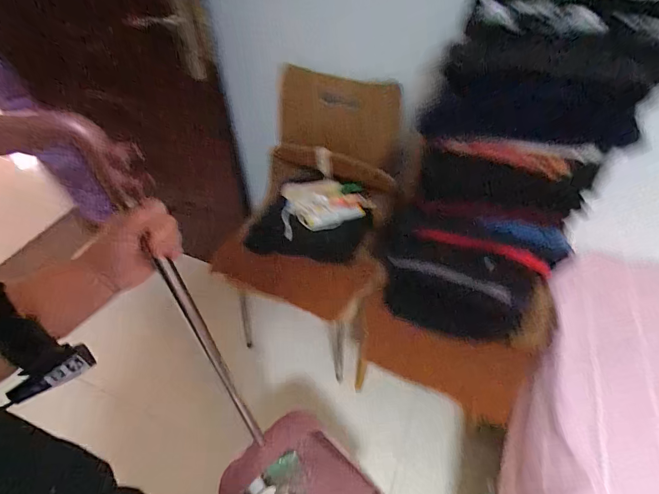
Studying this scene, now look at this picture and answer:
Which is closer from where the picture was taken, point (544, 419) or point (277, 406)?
point (544, 419)

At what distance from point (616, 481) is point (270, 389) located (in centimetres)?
93.0

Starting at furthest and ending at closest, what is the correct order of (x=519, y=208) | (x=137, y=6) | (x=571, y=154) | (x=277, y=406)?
(x=277, y=406) > (x=137, y=6) > (x=519, y=208) > (x=571, y=154)

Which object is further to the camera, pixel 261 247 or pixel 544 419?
pixel 261 247

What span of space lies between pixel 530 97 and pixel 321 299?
0.67m

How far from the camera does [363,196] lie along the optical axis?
938 millimetres

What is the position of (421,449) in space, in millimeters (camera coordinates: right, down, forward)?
(267, 590, 1047)

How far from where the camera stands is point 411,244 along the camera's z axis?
851 millimetres

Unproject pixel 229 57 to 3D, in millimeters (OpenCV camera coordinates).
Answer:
(-220, -415, 786)

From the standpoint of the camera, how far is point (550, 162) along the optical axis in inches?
24.55

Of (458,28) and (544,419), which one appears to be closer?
(458,28)

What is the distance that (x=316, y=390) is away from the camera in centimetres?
119.6

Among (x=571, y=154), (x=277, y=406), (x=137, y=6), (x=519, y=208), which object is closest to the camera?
(x=571, y=154)

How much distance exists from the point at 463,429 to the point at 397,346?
289 millimetres

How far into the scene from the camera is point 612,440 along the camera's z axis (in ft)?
2.63

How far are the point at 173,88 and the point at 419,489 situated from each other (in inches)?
50.36

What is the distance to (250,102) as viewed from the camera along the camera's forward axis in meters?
0.94

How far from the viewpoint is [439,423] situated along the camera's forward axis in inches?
41.01

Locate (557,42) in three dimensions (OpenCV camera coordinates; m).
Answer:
(0.334, -0.299, 0.525)

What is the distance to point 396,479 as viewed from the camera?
104.1 cm

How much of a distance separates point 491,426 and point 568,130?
76.8 cm

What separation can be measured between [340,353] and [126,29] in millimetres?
1070

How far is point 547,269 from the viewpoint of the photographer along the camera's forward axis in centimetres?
74.0
